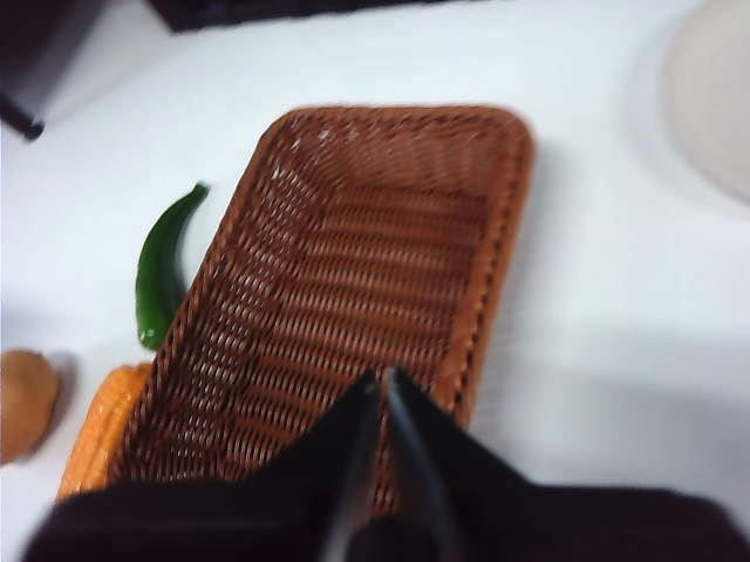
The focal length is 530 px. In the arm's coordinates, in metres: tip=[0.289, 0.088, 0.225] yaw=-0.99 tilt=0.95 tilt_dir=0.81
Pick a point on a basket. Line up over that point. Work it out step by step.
Basket: at (363, 282)
Spot straight below the gripper: (490, 518)
Gap right in the image ~ -0.069 m
Gap up in the image ~ 0.146 m
Image right, in the arm's axes = (cos(yaw), sin(yaw)) = (cos(-0.99), sin(-0.99)) = (0.549, -0.836)
Image up, in the arm's axes = (-sin(yaw), cos(yaw)) = (0.836, 0.549)
Move = gap right * image right + gap up * image up = -0.069 * (0.549, -0.836) + 0.146 * (0.836, 0.549) = (0.084, 0.138) m
Target = tip + move = (0.289, 0.088) + (0.084, 0.138) = (0.373, 0.226) m
Distance to move = sqrt(0.084**2 + 0.138**2) = 0.162 m
Lined up before moving (within 0.02 m)? 0.162 >= 0.02, so no
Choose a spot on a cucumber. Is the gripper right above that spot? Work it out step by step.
Cucumber: at (158, 274)
Spot straight below the gripper: (490, 518)
Gap right in the image ~ -0.238 m
Gap up in the image ~ 0.179 m
Image right, in the arm's axes = (cos(yaw), sin(yaw)) = (cos(-0.99), sin(-0.99)) = (0.549, -0.836)
Image up, in the arm's axes = (-sin(yaw), cos(yaw)) = (0.836, 0.549)
Move = gap right * image right + gap up * image up = -0.238 * (0.549, -0.836) + 0.179 * (0.836, 0.549) = (0.019, 0.297) m
Target = tip + move = (0.289, 0.088) + (0.019, 0.297) = (0.308, 0.385) m
Distance to move = sqrt(0.019**2 + 0.297**2) = 0.298 m
Lined up (within 0.02 m)? 0.298 >= 0.02, so no
